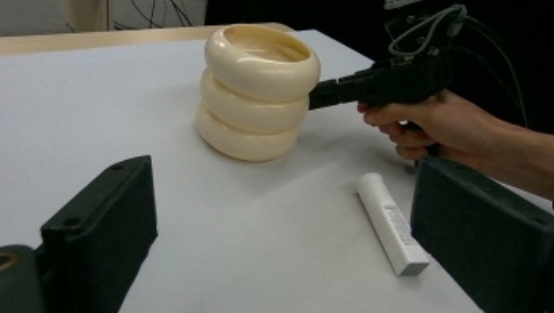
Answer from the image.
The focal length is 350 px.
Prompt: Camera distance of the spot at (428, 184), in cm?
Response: 9.6

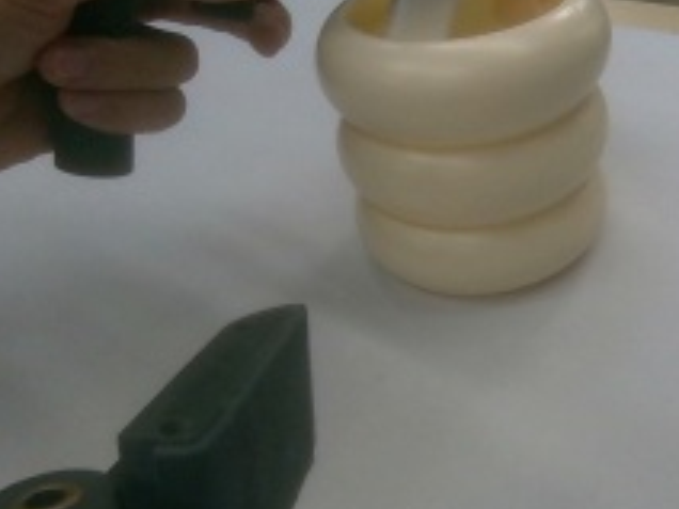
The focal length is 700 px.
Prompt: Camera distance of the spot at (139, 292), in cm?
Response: 31.8

